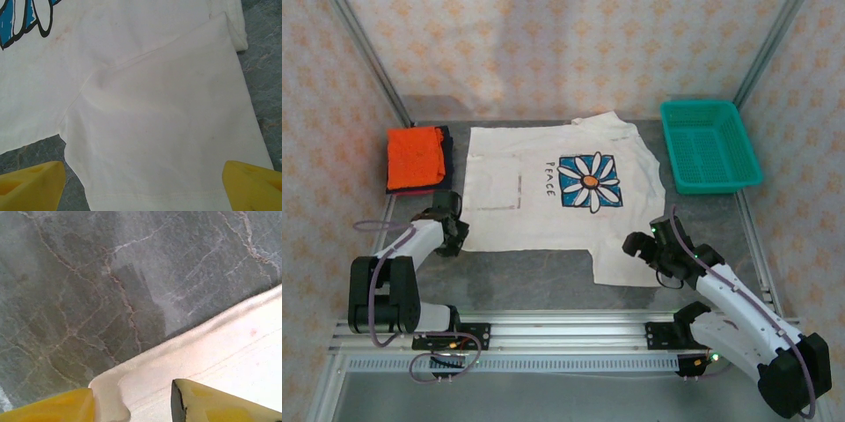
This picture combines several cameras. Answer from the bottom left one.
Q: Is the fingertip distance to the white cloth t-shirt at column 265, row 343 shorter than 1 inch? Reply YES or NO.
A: NO
